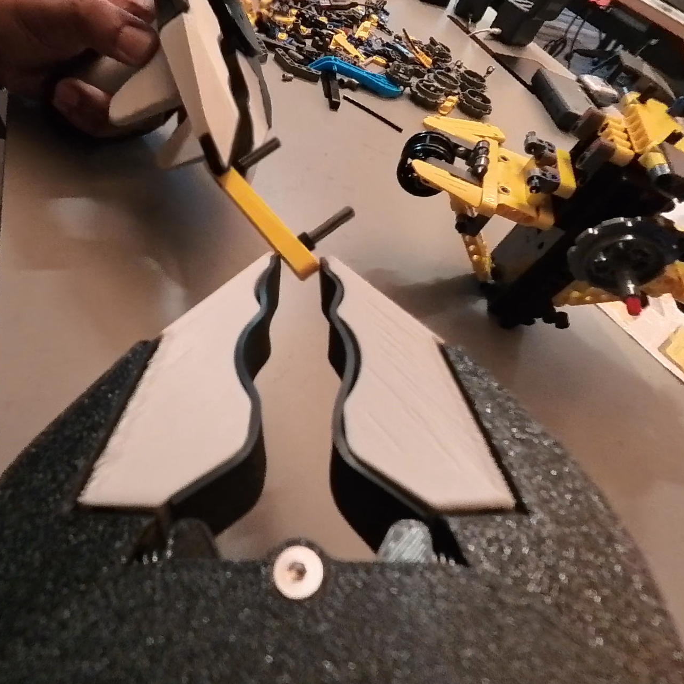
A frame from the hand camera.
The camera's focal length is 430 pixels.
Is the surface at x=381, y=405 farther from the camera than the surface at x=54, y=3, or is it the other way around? The surface at x=54, y=3.
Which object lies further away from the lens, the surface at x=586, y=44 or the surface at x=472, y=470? The surface at x=586, y=44.
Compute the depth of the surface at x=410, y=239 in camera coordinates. 29.6 cm.
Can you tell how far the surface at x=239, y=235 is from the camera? 24.1 cm.
